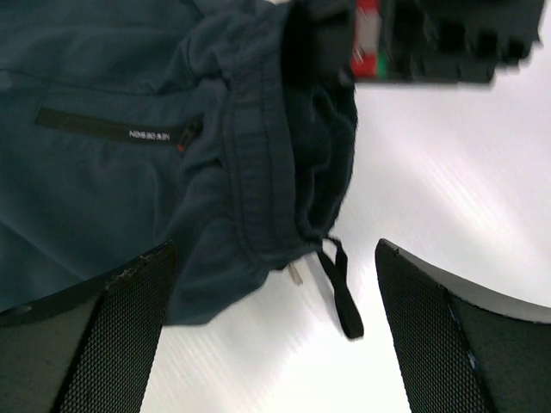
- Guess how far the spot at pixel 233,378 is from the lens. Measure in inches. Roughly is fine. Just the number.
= 9
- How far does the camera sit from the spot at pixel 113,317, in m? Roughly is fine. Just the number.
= 0.09
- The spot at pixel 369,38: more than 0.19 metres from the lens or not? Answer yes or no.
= no
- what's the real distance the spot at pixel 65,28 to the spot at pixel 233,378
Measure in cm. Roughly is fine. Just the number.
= 30
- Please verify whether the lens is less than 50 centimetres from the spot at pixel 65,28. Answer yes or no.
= yes
